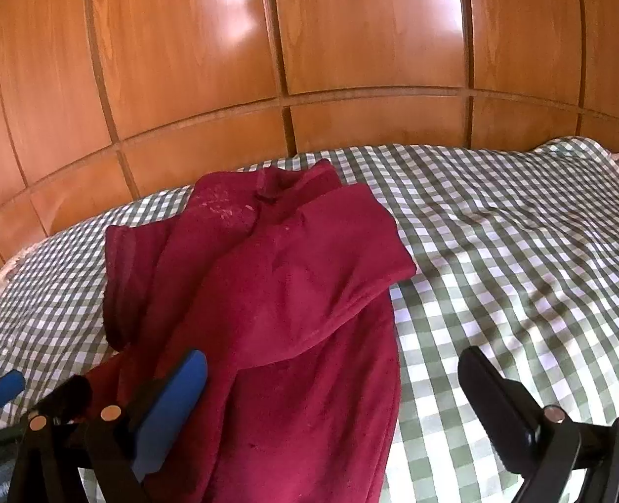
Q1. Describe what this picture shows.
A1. A crumpled dark red garment or cloth lies on a green and white checked cover in front of a curved wood-panelled surface, with black gripper parts at the lower edges.

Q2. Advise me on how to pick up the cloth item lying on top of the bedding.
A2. Pinch a raised fold of the dark red fabric and lift it slowly so the checked cloth beneath isn't dragged along.

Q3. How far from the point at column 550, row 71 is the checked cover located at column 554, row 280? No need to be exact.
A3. 594 mm

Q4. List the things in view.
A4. Dark red garment or cloth, checked cover, wooden panelling, black and blue gripper parts

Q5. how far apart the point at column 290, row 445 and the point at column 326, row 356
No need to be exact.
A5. 69 mm

